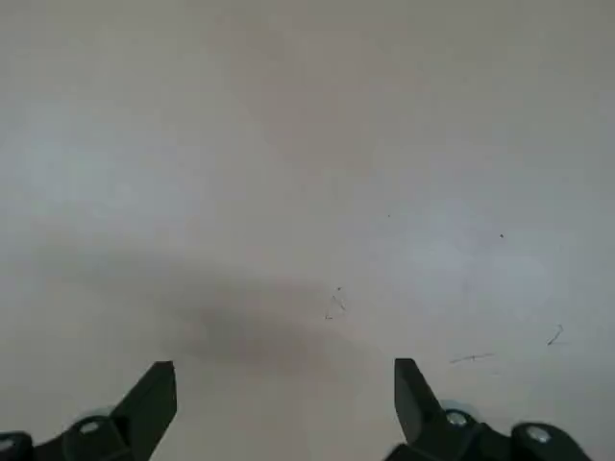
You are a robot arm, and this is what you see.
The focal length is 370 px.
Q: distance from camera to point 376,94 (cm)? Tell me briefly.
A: The range from the camera to point 376,94 is 35.5 centimeters.
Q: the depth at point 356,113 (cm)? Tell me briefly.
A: From the lens, point 356,113 is about 35.4 centimeters away.
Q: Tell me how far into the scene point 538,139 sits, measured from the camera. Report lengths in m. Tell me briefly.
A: Point 538,139 is at a depth of 0.340 meters.
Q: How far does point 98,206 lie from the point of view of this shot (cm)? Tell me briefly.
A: Looking through the camera, point 98,206 is about 36.5 centimeters away.
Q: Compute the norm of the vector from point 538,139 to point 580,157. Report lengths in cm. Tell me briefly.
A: distance from point 538,139 to point 580,157 is roughly 4.0 centimeters
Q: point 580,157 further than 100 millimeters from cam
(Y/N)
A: Y
